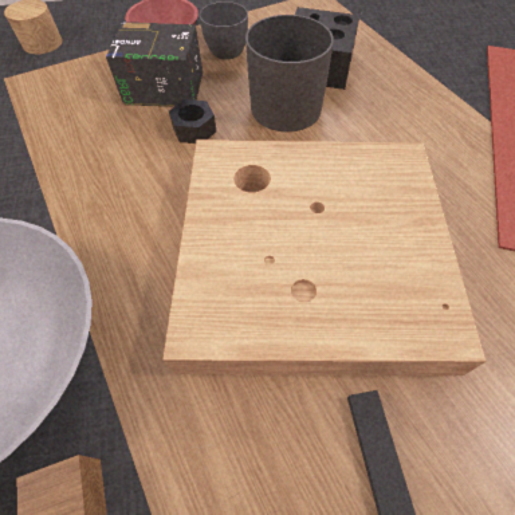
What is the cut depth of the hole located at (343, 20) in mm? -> 6 millimetres
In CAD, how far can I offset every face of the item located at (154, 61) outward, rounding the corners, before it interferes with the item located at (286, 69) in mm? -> 56 millimetres
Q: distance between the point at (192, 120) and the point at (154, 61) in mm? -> 60 millimetres
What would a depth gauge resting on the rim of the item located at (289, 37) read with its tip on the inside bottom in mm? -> 71 millimetres
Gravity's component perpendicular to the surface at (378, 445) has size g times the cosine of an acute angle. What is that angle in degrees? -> 0 deg
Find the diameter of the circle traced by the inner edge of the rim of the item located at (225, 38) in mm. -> 50 millimetres
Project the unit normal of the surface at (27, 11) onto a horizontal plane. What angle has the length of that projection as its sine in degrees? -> 1 deg
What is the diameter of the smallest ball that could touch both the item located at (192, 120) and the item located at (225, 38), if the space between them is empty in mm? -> 95 millimetres
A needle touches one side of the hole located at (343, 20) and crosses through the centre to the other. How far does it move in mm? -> 21 millimetres
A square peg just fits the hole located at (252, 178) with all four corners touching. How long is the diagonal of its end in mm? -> 30 millimetres
